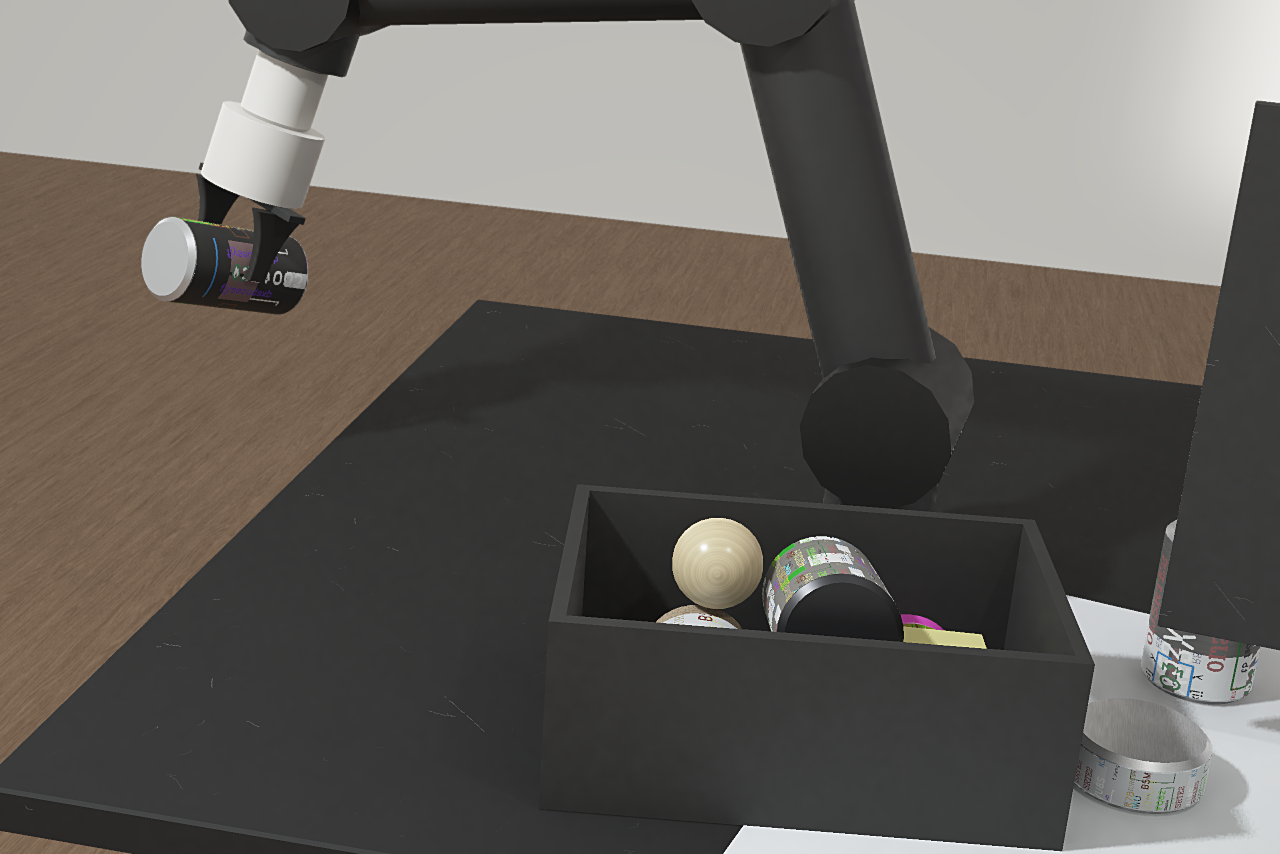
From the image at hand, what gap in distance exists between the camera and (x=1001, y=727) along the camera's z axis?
980 millimetres

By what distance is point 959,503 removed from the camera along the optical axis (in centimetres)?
149.0

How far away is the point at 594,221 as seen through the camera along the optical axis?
18.481ft

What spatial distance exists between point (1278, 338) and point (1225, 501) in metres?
0.106

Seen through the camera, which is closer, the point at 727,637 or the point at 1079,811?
the point at 727,637

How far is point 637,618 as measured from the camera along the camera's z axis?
1.180 metres

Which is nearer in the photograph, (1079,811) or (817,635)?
(817,635)

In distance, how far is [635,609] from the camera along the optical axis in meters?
1.177

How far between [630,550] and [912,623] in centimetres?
19.1

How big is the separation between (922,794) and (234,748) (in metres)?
0.406

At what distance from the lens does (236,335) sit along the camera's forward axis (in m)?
4.316

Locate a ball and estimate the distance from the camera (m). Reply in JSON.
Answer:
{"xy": [717, 563], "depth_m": 1.070}

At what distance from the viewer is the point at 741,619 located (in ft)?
3.859

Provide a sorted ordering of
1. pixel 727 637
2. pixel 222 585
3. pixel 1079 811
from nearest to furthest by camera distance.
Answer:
pixel 727 637 < pixel 1079 811 < pixel 222 585

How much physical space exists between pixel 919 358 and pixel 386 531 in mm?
429

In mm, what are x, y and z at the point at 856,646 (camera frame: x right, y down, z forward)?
(119, 120, 967)

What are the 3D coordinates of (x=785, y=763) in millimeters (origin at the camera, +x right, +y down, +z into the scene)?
(82, 190, 994)

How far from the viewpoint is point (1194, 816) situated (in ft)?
3.446
